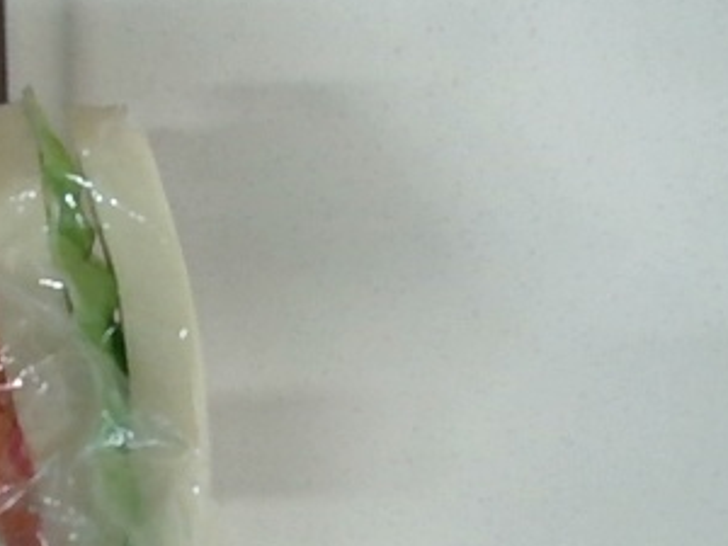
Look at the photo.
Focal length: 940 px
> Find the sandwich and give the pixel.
(37,428)
